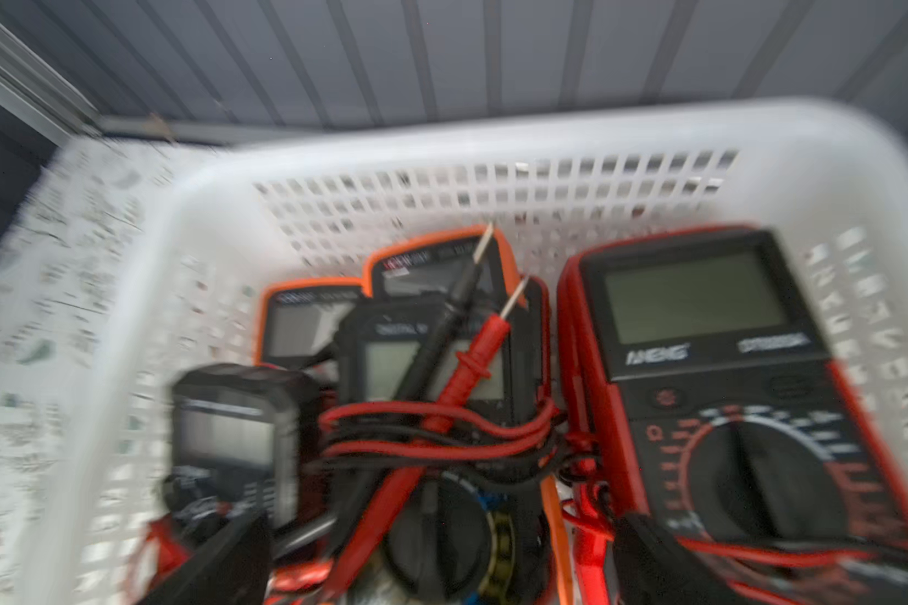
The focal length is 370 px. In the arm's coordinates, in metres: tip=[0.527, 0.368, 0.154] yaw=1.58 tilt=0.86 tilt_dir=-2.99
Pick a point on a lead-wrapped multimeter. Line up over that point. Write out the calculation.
Lead-wrapped multimeter: at (436, 548)
Going straight down, the gripper lands at: (470, 519)
Gap right in the image ≈ -0.013 m
Gap up in the image ≈ -0.010 m
Image right, in the arm's axes = (cos(yaw), sin(yaw)) = (cos(1.58), sin(1.58)) = (-0.009, 1.000)
Image up, in the arm's axes = (-sin(yaw), cos(yaw)) = (-1.000, -0.009)
Move = gap right · image right + gap up · image up = -0.013 · (-0.009, 1.000) + (-0.010) · (-1.000, -0.009) = (0.010, -0.013) m
Target = tip + move = (0.527, 0.368) + (0.010, -0.013) = (0.537, 0.355) m
Distance to move = √(0.010² + (-0.013)²) = 0.016 m
Lined up before the move (within 0.02 m)? 0.016 < 0.02, so yes
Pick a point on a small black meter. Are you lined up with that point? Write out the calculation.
Small black meter: at (238, 434)
Going straight down, the gripper lands at: (470, 519)
Gap right in the image ≈ -0.092 m
Gap up in the image ≈ 0.028 m
Image right, in the arm's axes = (cos(yaw), sin(yaw)) = (cos(1.58), sin(1.58)) = (-0.009, 1.000)
Image up, in the arm's axes = (-sin(yaw), cos(yaw)) = (-1.000, -0.009)
Move = gap right · image right + gap up · image up = -0.092 · (-0.009, 1.000) + 0.028 · (-1.000, -0.009) = (-0.027, -0.092) m
Target = tip + move = (0.527, 0.368) + (-0.027, -0.092) = (0.500, 0.276) m
Distance to move = √((-0.027)² + (-0.092)²) = 0.096 m
Lined up (within 0.02 m)? 0.096 ≥ 0.02, so no
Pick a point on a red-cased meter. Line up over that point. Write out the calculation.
Red-cased meter: at (723, 399)
Going straight down, the gripper lands at: (470, 519)
Gap right in the image ≈ 0.092 m
Gap up in the image ≈ 0.038 m
Image right, in the arm's axes = (cos(yaw), sin(yaw)) = (cos(1.58), sin(1.58)) = (-0.009, 1.000)
Image up, in the arm's axes = (-sin(yaw), cos(yaw)) = (-1.000, -0.009)
Move = gap right · image right + gap up · image up = 0.092 · (-0.009, 1.000) + 0.038 · (-1.000, -0.009) = (-0.039, 0.092) m
Target = tip + move = (0.527, 0.368) + (-0.039, 0.092) = (0.488, 0.460) m
Distance to move = √((-0.039)² + 0.092²) = 0.100 m
Lined up before the move (within 0.02 m)? 0.100 ≥ 0.02, so no
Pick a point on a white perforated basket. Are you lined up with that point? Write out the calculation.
White perforated basket: at (505, 132)
Going straight down, the gripper lands at: (470, 519)
Gap right in the image ≈ 0.023 m
Gap up in the image ≈ 0.164 m
Image right, in the arm's axes = (cos(yaw), sin(yaw)) = (cos(1.58), sin(1.58)) = (-0.009, 1.000)
Image up, in the arm's axes = (-sin(yaw), cos(yaw)) = (-1.000, -0.009)
Move = gap right · image right + gap up · image up = 0.023 · (-0.009, 1.000) + 0.164 · (-1.000, -0.009) = (-0.164, 0.022) m
Target = tip + move = (0.527, 0.368) + (-0.164, 0.022) = (0.363, 0.390) m
Distance to move = √((-0.164)² + 0.022²) = 0.165 m
Lined up (within 0.02 m)? 0.165 ≥ 0.02, so no
